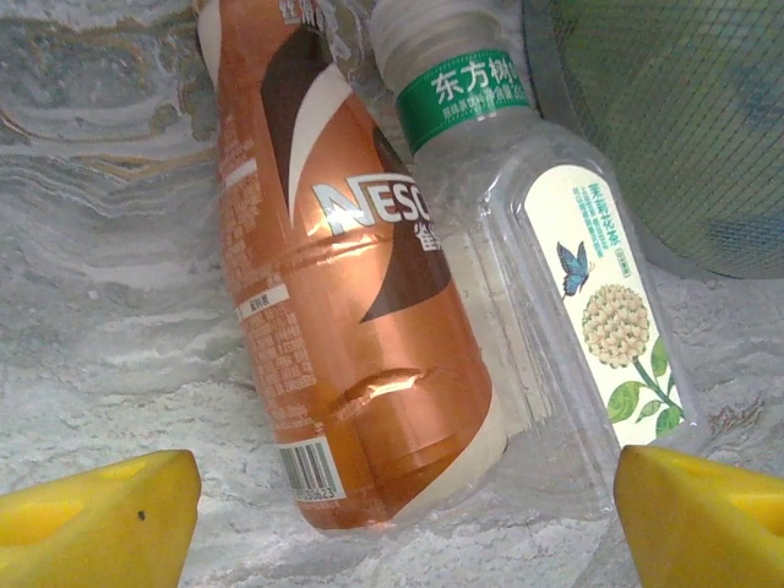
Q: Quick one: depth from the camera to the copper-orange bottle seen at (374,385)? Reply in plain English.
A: Close to 9.9 centimetres.
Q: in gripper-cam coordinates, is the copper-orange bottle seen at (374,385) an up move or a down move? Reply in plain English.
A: Needs to go up.
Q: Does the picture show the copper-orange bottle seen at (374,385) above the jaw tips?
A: Yes.
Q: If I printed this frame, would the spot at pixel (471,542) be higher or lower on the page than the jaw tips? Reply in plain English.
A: The spot at pixel (471,542) is lower in the frame.
